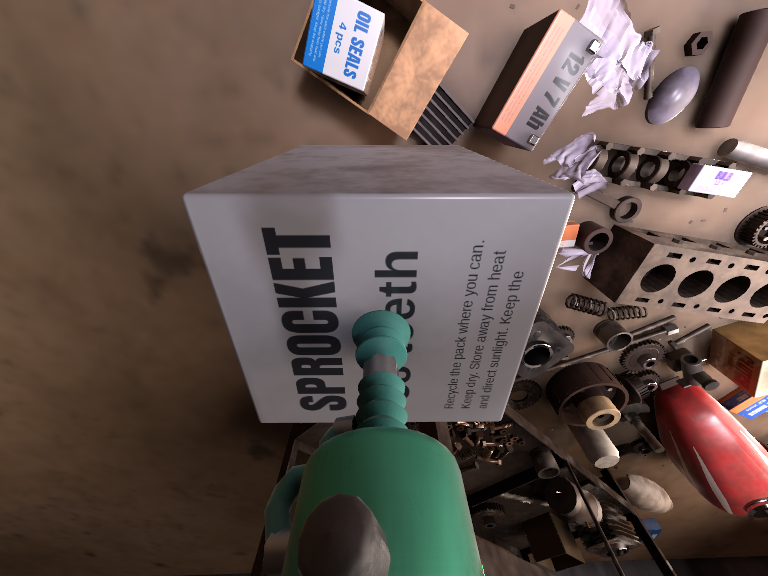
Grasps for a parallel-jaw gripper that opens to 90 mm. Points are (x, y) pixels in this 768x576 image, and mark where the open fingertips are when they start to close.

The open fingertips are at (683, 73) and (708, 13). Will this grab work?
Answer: No

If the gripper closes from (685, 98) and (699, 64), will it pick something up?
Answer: No

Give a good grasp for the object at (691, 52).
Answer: [[682, 60], [708, 27]]

